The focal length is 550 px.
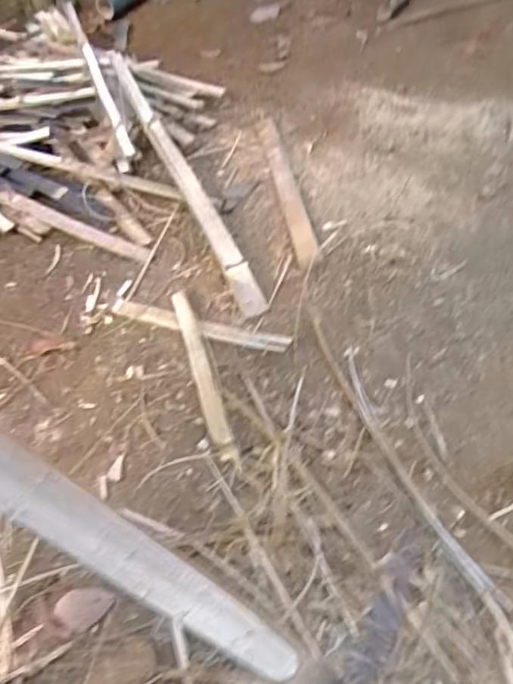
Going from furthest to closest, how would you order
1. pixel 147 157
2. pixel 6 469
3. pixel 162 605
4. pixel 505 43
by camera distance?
pixel 505 43 > pixel 147 157 > pixel 162 605 > pixel 6 469

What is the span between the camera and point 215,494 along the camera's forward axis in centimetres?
69.4

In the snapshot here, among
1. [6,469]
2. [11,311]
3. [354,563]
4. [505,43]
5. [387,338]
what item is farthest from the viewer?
[505,43]

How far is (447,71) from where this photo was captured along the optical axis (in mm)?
1371

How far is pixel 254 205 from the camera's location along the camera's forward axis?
3.613ft

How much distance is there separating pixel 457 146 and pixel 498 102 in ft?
0.679

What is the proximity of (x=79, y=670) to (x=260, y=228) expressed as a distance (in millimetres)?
754

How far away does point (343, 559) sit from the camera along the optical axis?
62.9 centimetres

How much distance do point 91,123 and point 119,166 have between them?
0.669 ft

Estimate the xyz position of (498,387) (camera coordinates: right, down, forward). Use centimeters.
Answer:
(33.6, 6.4, 76.3)

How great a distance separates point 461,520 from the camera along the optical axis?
648mm

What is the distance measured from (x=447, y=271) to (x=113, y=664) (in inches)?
29.13

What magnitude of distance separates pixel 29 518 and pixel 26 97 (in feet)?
4.512

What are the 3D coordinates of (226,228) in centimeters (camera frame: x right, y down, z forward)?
(-5.7, -21.6, 104.1)

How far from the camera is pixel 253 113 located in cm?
130.5

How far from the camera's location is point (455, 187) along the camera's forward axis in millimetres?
1052

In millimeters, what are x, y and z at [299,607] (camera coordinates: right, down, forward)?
(46, 289, 597)

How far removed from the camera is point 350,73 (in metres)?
1.413

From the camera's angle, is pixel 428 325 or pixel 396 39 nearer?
pixel 428 325

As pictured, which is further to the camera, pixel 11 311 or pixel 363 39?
pixel 363 39

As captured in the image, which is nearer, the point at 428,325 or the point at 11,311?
the point at 428,325

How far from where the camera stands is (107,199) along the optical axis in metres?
1.151

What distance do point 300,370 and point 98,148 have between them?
2.483ft
